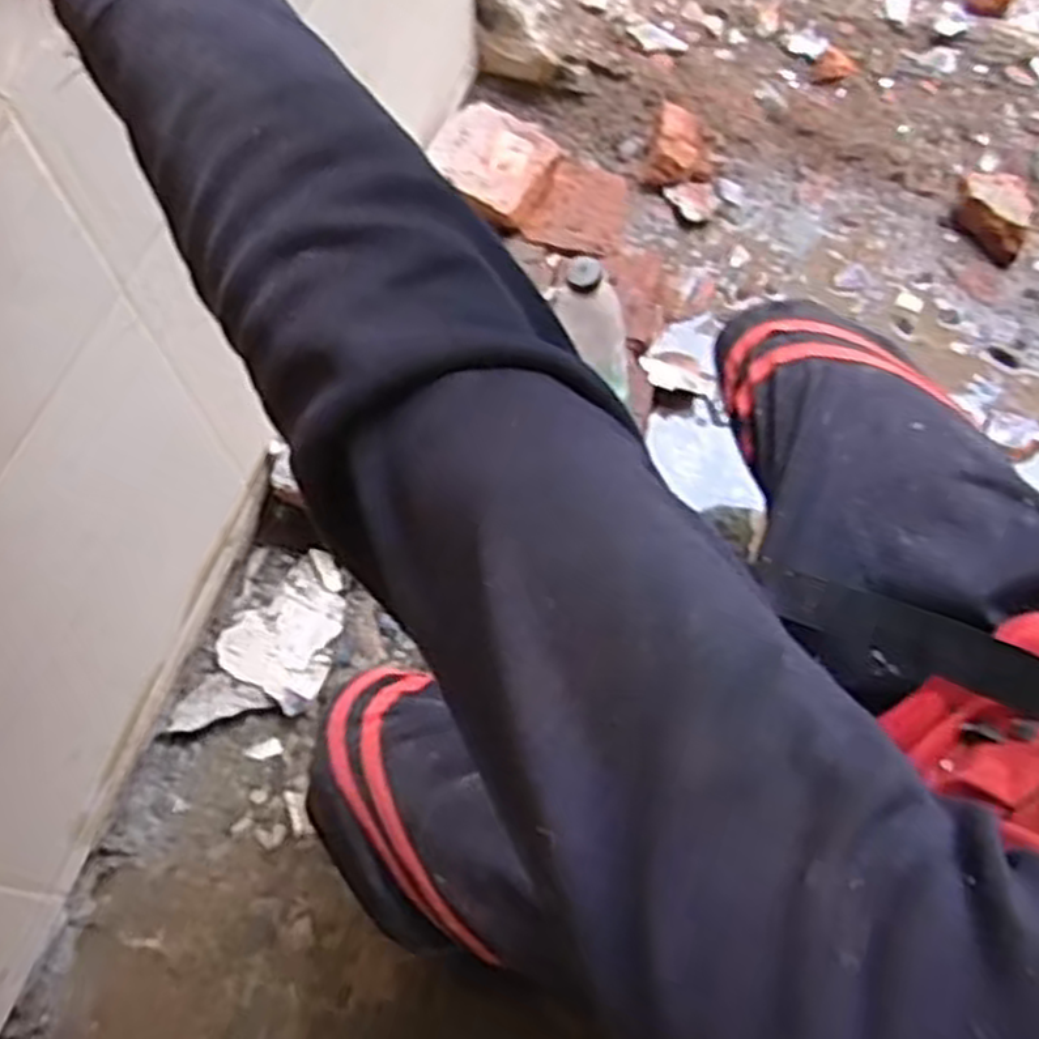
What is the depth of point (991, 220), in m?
1.008
